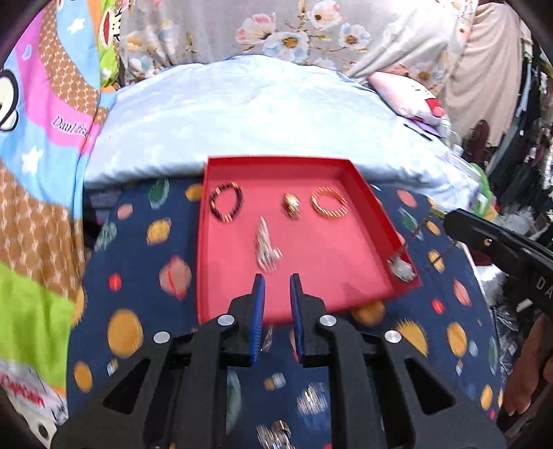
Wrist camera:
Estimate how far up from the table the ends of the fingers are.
Approx. 10.6 cm
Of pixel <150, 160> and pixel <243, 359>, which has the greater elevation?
Pixel <243, 359>
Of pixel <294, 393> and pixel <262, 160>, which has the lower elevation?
Pixel <294, 393>
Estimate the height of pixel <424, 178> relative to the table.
Approx. 1.9 cm
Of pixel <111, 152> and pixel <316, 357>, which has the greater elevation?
Pixel <316, 357>
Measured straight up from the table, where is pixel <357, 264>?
Approx. 0.0 cm
